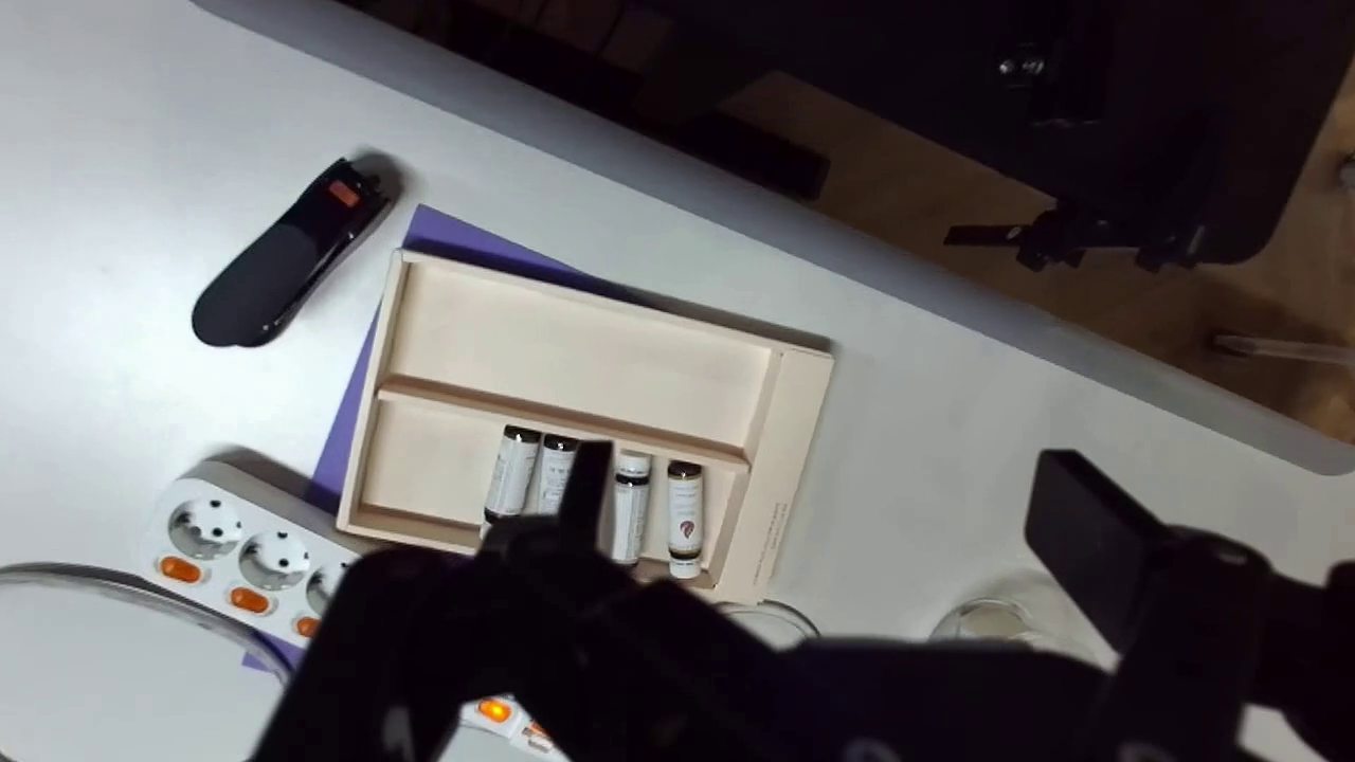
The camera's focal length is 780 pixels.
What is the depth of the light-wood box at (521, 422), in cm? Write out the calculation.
Actual size ≈ 28.4 cm
Edge pixels: (364, 388), (796, 484)
Size in the image = √((796 − 364)² + (484 − 388)²) = 443 px
Distance = focal length × actual size / size in the image = 780 × 28.4 / 443 = 50.0 cm
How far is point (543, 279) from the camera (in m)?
0.500
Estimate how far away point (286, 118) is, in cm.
45.2
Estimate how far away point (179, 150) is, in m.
0.445
